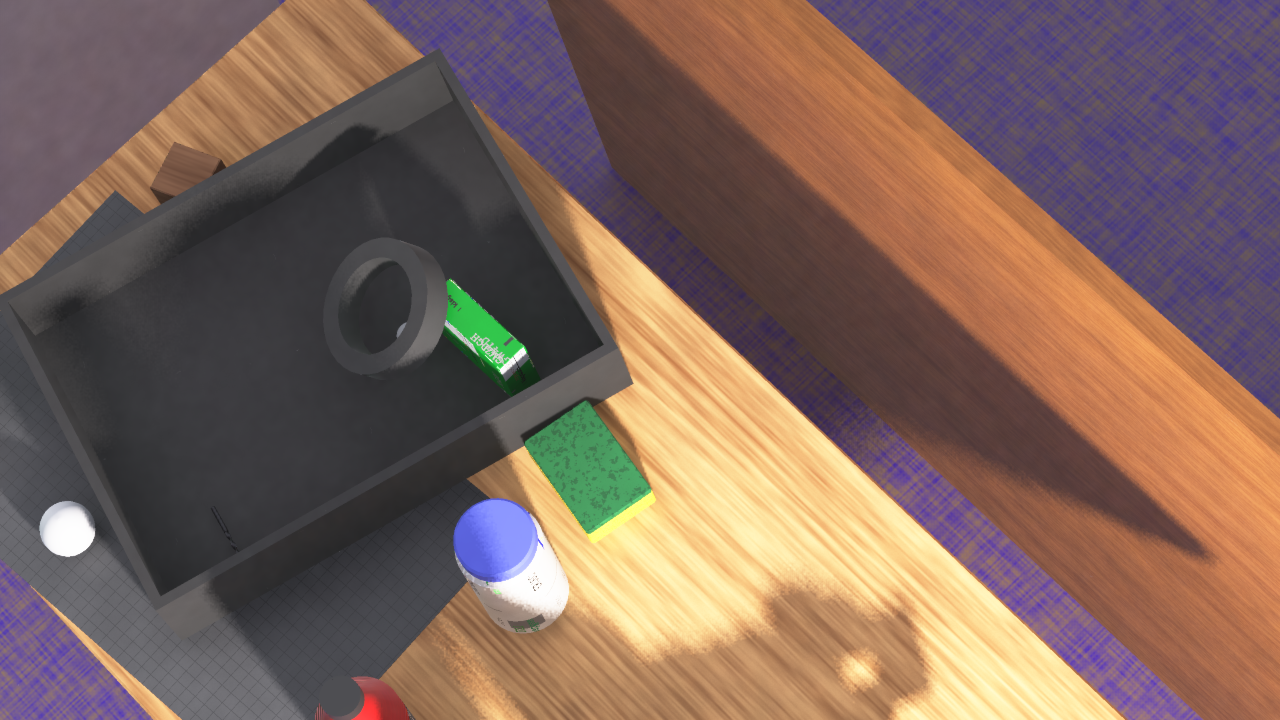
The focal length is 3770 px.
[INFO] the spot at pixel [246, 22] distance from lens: 3.51 m.
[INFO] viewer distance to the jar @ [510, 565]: 2.74 m.
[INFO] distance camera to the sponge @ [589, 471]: 2.87 m.
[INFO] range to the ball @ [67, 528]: 2.91 m.
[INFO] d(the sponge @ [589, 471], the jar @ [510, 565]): 0.16 m.
